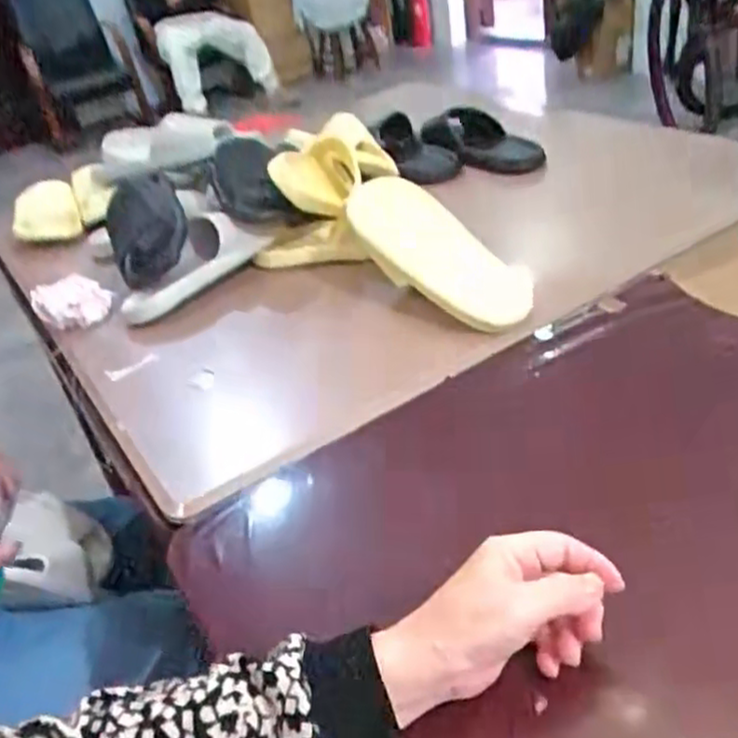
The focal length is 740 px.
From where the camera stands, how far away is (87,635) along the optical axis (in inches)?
35.19

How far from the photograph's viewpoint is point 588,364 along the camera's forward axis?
2.389 feet

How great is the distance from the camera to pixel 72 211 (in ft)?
3.675

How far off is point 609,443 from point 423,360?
209mm

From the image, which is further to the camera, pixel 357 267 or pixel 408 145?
pixel 408 145

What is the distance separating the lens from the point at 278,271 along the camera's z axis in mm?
949

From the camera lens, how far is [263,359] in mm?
822

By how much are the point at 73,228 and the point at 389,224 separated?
0.495 m

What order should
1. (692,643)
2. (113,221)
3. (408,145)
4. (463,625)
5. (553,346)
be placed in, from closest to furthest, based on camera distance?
1. (463,625)
2. (553,346)
3. (692,643)
4. (113,221)
5. (408,145)

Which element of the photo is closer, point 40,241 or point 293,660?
point 293,660

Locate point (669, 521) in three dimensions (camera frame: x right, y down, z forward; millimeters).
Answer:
(319, 162, 781)

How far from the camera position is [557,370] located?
2.387 feet

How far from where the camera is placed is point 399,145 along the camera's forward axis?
3.963 feet

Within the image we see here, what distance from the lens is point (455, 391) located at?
2.441 feet

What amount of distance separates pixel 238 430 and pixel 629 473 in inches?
17.09

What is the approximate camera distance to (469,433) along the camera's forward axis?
0.759m

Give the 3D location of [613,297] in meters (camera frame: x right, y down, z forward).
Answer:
(0.265, -0.077, 0.797)

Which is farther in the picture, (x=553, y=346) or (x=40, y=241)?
(x=40, y=241)

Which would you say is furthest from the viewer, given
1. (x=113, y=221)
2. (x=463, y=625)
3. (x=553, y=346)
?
(x=113, y=221)

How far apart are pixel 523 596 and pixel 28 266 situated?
0.983 m

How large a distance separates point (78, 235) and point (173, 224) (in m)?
0.268

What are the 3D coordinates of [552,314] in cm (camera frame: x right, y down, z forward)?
(19.7, -5.9, 79.2)

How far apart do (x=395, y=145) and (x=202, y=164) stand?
0.335m
